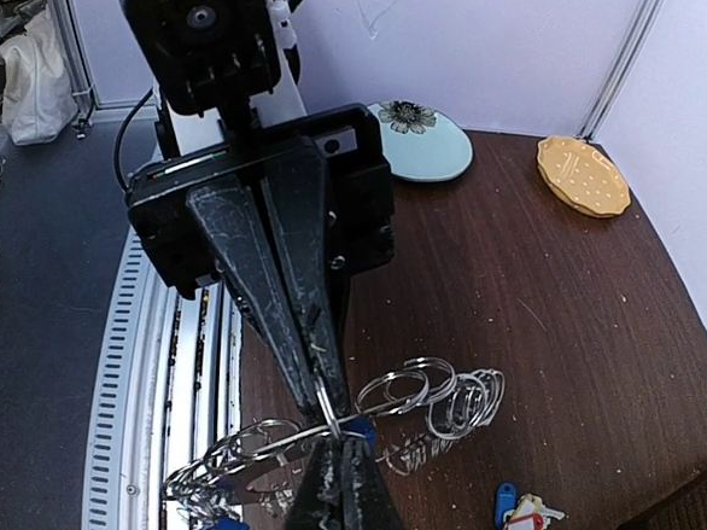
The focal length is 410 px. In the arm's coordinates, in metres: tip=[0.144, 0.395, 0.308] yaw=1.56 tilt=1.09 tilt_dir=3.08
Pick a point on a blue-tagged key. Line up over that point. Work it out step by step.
Blue-tagged key: pixel (506, 494)
Where the gripper would land: (342, 457)
Gap right in the image ≈ 0.195 m
Gap up in the image ≈ -0.008 m
Image right, in the arm's axes = (cos(yaw), sin(yaw)) = (cos(1.56), sin(1.56)) = (0.011, 1.000)
Image up, in the arm's axes = (-sin(yaw), cos(yaw)) = (-1.000, 0.011)
Move = gap right * image right + gap up * image up = 0.195 * (0.011, 1.000) + (-0.008) * (-1.000, 0.011) = (0.010, 0.195) m
Target = tip + move = (0.144, 0.395) + (0.010, 0.195) = (0.154, 0.590) m
Distance to move = sqrt(0.010^2 + 0.195^2) = 0.195 m
Lined up before moving (within 0.02 m)? 0.195 >= 0.02, so no
